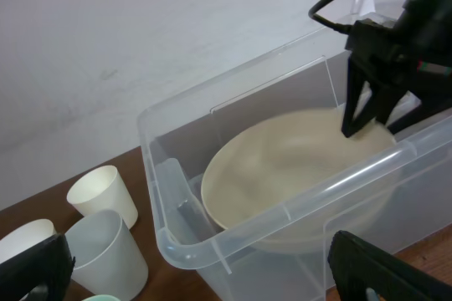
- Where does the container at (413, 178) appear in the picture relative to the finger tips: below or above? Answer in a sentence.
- In the picture, the container at (413, 178) is above the finger tips.
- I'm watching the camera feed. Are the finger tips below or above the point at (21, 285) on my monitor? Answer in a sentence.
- In the 2D image, the finger tips are above the point at (21, 285).
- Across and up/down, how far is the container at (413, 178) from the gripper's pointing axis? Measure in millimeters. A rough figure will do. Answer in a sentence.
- Move 158 millimetres right and 35 millimetres down.
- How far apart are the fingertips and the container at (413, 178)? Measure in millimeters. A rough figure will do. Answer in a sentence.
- Distance is 192 millimetres.
